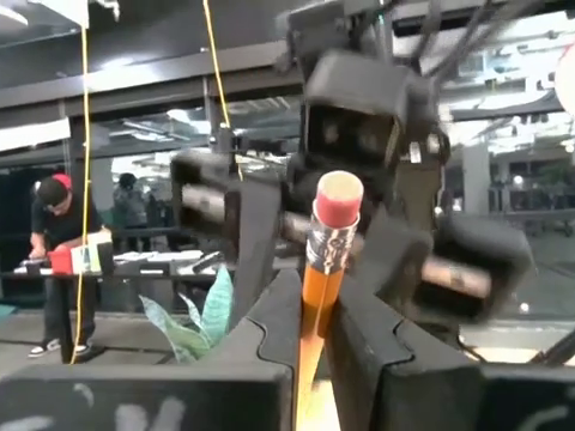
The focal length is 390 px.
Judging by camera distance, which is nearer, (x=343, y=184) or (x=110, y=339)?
(x=343, y=184)

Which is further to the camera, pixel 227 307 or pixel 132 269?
pixel 132 269

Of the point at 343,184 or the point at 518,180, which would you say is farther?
the point at 518,180

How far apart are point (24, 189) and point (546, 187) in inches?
187.87

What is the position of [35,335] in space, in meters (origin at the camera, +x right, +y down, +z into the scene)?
(-2.202, 1.050, 3.253)

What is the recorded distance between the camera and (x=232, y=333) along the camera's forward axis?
0.065 m

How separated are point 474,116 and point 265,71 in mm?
1791

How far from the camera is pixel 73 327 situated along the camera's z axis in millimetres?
2634

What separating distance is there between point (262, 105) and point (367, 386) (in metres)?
3.409

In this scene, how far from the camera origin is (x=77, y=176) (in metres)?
3.630

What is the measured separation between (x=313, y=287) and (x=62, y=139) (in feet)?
13.802

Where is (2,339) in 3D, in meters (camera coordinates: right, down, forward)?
(-2.446, 1.065, 3.185)

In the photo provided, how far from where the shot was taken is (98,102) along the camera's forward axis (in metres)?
3.449

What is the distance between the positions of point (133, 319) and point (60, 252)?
1644 millimetres

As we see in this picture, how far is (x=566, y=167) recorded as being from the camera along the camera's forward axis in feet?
10.372

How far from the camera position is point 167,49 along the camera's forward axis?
10.751 feet

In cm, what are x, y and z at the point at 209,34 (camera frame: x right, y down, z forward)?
(-65.4, -150.6, 319.4)

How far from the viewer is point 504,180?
3.284 meters

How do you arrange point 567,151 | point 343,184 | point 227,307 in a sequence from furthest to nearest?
point 567,151 > point 227,307 > point 343,184

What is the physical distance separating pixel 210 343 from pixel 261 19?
3093 mm

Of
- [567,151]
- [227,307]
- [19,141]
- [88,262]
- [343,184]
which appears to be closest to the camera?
[343,184]

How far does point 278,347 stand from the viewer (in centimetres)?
6.2

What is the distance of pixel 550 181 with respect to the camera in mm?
3202
